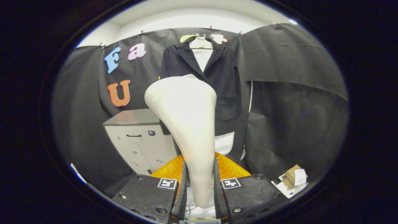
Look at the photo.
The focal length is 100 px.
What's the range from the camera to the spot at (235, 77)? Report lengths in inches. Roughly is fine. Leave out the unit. 19
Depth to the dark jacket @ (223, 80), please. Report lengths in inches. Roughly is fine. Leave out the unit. 17
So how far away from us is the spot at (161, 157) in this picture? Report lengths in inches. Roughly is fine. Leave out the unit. 20
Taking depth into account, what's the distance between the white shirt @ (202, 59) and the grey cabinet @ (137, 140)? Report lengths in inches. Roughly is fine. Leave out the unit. 23
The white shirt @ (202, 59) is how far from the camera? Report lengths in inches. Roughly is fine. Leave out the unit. 16
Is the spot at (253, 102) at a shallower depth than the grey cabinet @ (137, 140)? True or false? False.
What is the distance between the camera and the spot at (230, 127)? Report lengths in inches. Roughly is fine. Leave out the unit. 19
